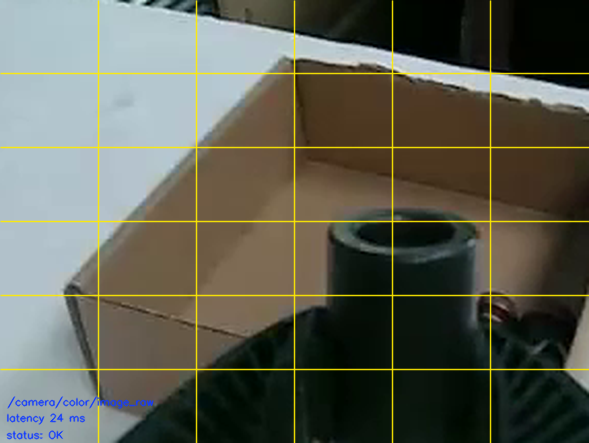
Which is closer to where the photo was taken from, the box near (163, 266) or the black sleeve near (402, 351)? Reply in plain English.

I'd say the black sleeve.

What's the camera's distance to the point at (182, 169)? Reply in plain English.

About 13 inches.

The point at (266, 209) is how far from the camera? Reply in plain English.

That's 16 inches.

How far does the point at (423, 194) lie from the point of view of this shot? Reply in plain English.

Looks like 16 inches.

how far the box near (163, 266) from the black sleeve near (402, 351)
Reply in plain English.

Estimated: 9 inches.

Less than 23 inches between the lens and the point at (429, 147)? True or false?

true

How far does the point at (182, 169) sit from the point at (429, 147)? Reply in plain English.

Looks like 5 inches.

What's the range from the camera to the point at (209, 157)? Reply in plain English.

Roughly 14 inches.

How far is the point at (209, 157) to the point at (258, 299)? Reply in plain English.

Somewhere around 2 inches.

